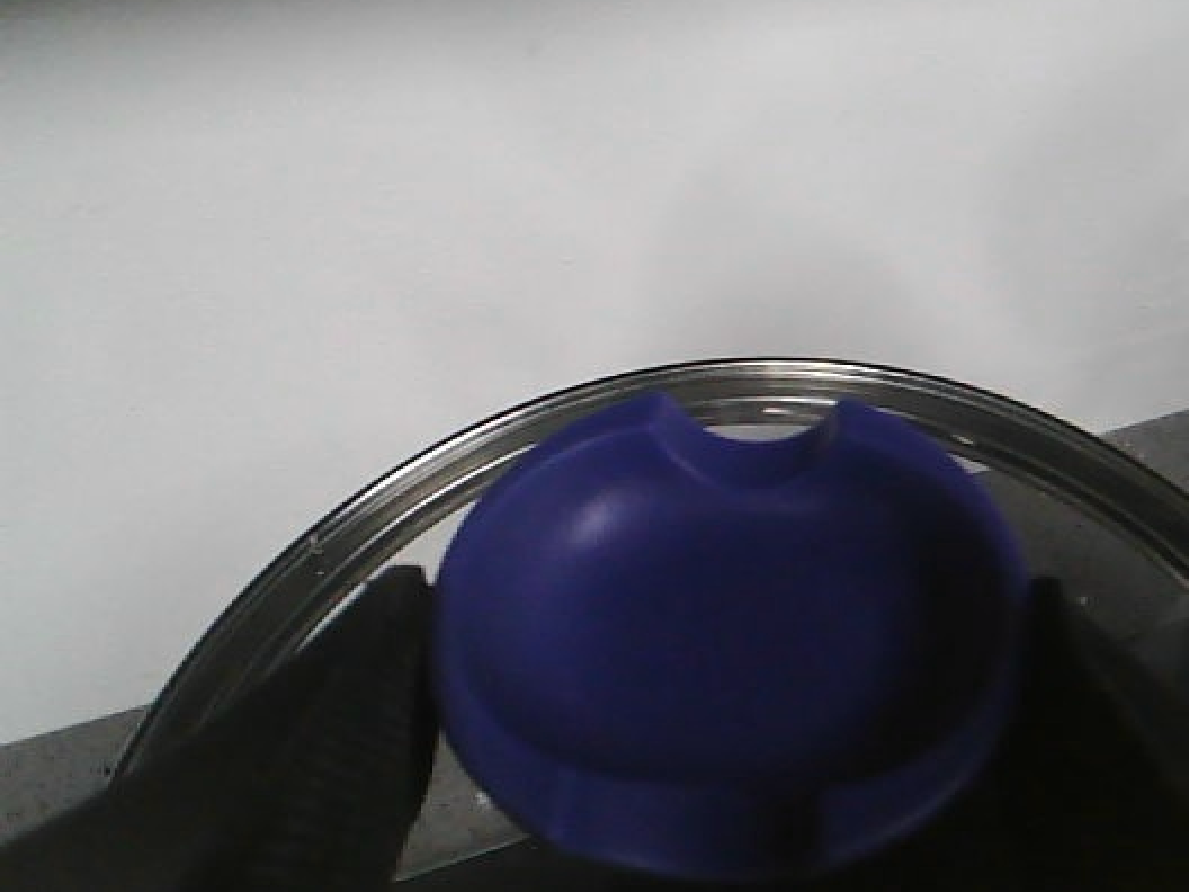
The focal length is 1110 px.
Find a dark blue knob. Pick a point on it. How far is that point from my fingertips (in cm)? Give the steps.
Where the fingertips would meet: at (718, 652), depth ≈ 11.6 cm
Dark blue knob: at (728, 656), depth ≈ 11.6 cm
Ahead = object depth - fingertip depth = 11.6 - 11.6 = 0.0 cm
Right of the fingertips ≈ 0.1 cm
Down from the fingertips ≈ 0.0 cm
Straight-line distance = √(ahead² + right² + down²) = √(0.0² + 0.1² + 0.0²) = 0.1 cm
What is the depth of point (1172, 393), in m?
0.538
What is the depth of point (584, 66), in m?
0.337
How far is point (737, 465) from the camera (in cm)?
13.1
